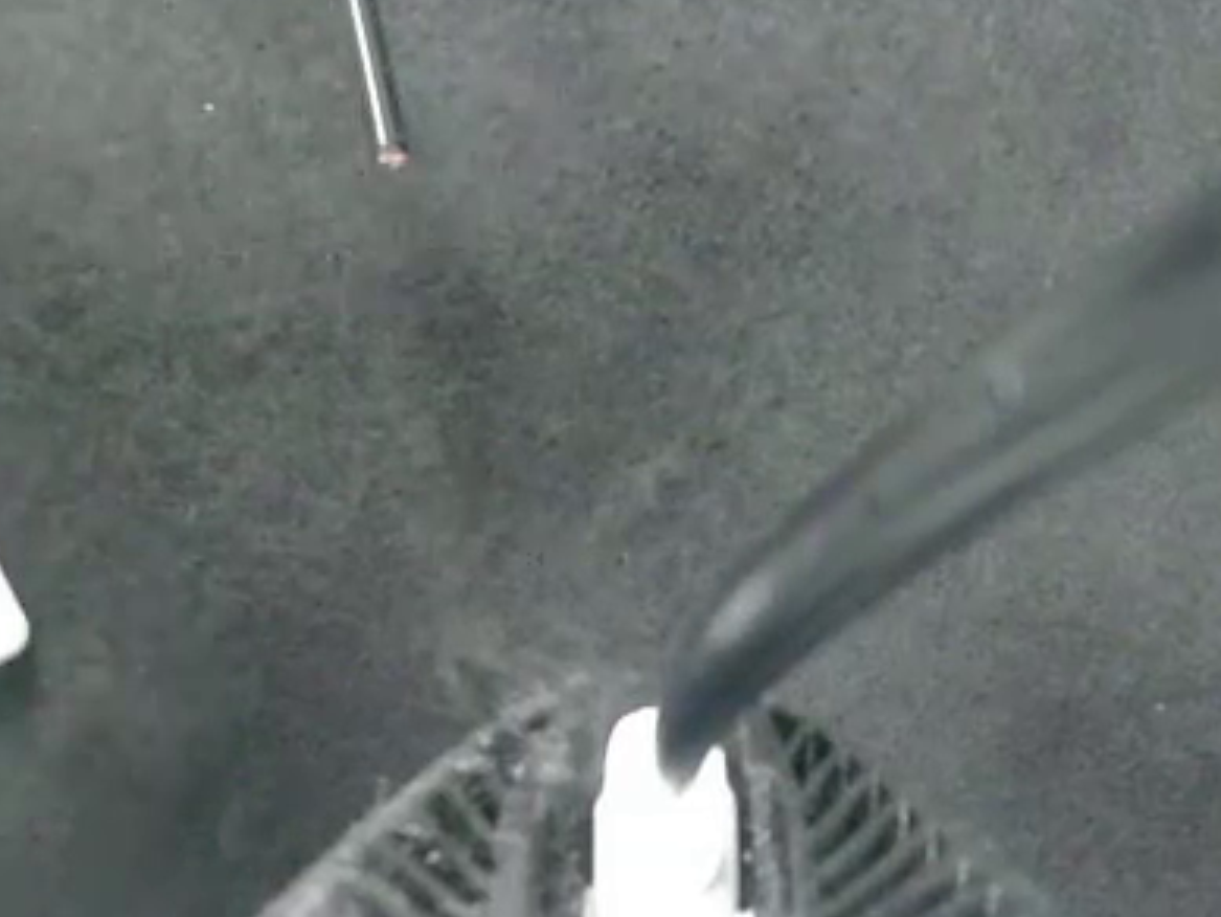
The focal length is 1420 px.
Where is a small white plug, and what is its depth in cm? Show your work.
Location: (663, 896)
Opposite edges: (591, 879), (739, 879)
Apparent size = 739 - 591 = 148 px
Real size ≈ 1.2 cm
Depth = focal length * real size / apparent size = 1420 * 1.2 / 148 = 11.5 cm
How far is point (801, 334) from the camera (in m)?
0.220
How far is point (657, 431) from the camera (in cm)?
21.7
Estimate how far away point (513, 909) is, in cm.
10.0
